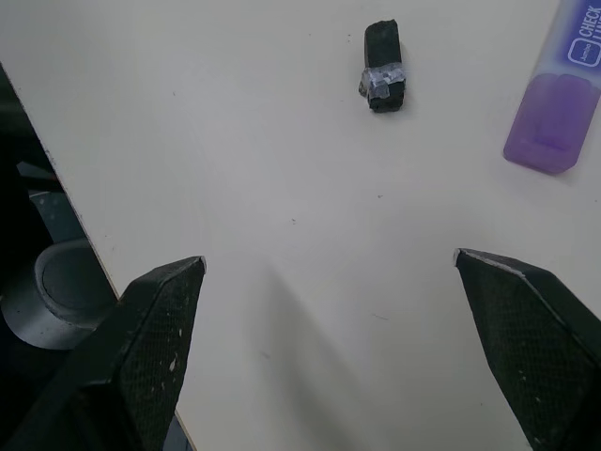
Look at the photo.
<question>Tell me the distance from the camera to pixel 551,58. (Unit: inches) Just the number.</question>
<answer>6.0</answer>
<question>Determine whether pixel 498,288 or pixel 260,245 is closer to the camera.</question>
<answer>pixel 498,288</answer>
<question>Looking at this photo, would you say pixel 542,435 is nearer to the camera than pixel 593,96? Return a boolean.</question>
<answer>true</answer>
<question>Estimate the distance from the camera to pixel 265,387. (Unit: inches) Just the number.</question>
<answer>5.9</answer>
